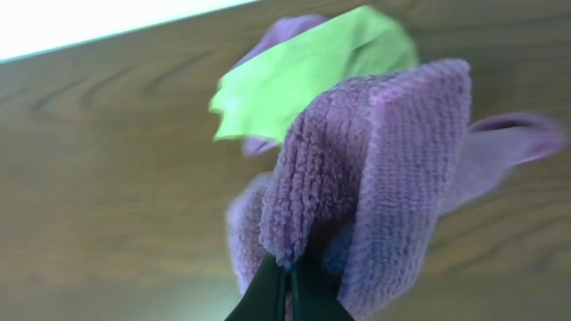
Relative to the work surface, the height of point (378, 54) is 5 centimetres.
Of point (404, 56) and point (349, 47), point (404, 56) is lower.
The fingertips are 21 centimetres off the work surface.
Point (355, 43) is 6 centimetres above the work surface.
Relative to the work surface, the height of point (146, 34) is 0 centimetres.
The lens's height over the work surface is 31 centimetres.
